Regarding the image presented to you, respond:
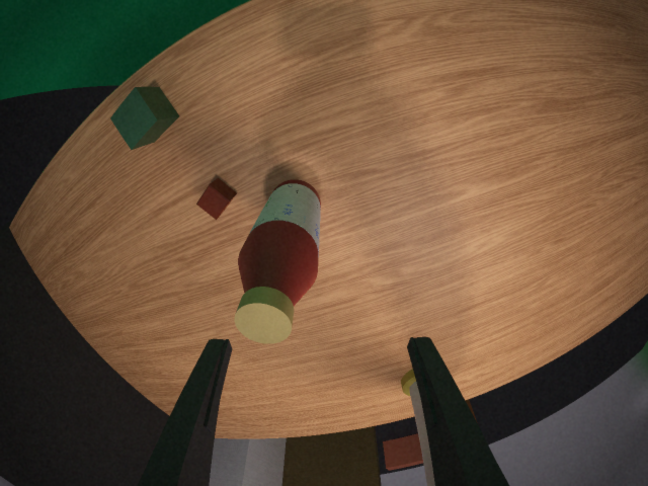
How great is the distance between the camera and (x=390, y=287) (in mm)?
335

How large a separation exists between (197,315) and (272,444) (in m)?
1.360

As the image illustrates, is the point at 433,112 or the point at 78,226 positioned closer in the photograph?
the point at 433,112

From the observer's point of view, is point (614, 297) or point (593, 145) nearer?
point (593, 145)

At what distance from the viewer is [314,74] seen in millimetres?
220

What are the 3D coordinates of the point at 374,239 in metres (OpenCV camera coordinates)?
(0.056, -0.004, 0.303)

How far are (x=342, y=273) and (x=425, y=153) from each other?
0.551ft

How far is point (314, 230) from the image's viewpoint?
198mm

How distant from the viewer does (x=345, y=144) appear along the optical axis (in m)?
0.253

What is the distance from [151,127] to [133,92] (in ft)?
0.136

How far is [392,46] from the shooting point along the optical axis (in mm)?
204

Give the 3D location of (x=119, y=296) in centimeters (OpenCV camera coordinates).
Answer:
(-33.6, 8.8, 35.5)

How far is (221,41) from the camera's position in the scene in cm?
19.9

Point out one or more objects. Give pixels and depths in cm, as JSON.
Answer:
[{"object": "cube", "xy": [144, 116], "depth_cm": 19.3}, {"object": "bottle", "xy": [278, 261], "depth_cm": 15.2}, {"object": "block", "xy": [216, 198], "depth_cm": 25.1}]

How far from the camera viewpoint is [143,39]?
536mm

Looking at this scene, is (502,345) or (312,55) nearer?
(312,55)

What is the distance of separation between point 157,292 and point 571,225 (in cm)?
62.9

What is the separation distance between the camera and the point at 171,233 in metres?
0.300
